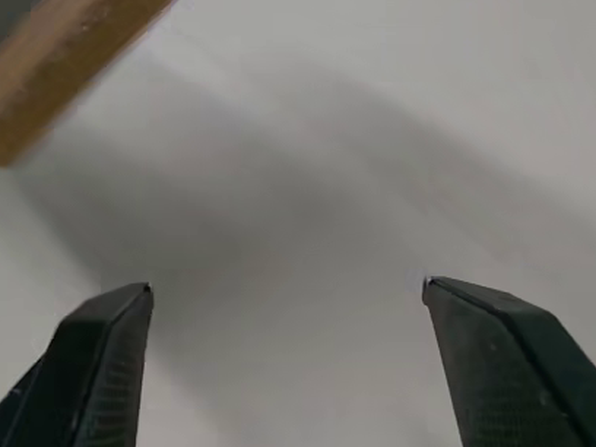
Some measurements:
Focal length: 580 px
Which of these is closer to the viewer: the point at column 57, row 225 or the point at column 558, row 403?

point at column 558, row 403

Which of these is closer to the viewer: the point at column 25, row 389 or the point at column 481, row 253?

point at column 25, row 389

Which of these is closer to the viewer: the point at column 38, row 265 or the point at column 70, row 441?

point at column 70, row 441

